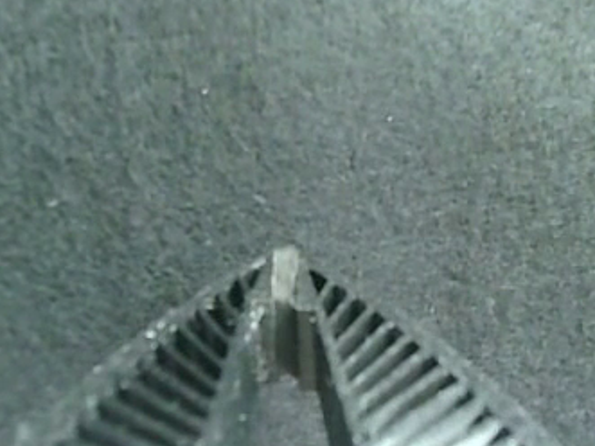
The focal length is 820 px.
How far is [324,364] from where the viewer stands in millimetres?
106

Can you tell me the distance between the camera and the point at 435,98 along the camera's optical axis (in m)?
0.138

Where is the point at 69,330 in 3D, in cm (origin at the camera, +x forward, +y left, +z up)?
(12.6, 3.4, -1.6)

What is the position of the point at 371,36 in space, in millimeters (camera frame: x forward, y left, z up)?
(135, -12, 31)

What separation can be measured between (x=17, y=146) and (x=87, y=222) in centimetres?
1.5

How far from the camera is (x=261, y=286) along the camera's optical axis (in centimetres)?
11.6

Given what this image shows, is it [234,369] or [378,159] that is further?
[378,159]

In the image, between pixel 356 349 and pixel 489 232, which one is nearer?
pixel 356 349

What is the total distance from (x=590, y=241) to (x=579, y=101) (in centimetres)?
2.6

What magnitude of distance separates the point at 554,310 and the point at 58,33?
0.094m

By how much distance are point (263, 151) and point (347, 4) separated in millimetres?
29

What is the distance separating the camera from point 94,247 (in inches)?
4.97

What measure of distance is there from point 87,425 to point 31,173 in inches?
1.83

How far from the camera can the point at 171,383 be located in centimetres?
9.7

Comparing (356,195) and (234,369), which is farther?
(356,195)

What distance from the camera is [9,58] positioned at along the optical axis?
4.84 inches

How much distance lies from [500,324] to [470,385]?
0.048m

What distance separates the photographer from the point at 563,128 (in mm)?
143

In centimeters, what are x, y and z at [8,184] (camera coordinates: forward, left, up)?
(12.3, 4.2, 0.6)

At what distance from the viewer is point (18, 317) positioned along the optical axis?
124 millimetres

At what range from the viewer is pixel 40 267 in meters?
0.125
